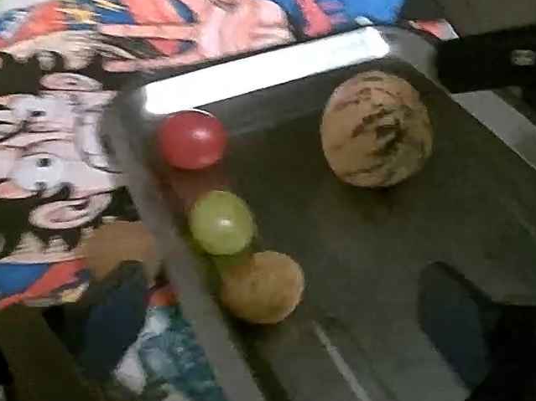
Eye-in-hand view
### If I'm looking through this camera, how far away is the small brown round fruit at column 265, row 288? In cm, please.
21.4cm, roughly.

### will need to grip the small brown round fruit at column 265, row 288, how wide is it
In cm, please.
I'd estimate 2.9cm.

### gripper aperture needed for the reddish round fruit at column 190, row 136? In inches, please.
Around 1.2in across.

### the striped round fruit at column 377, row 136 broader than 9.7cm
no

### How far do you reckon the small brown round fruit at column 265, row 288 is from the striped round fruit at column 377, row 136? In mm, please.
Roughly 87mm in a straight line.

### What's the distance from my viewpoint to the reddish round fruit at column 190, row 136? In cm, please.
About 28.3cm.

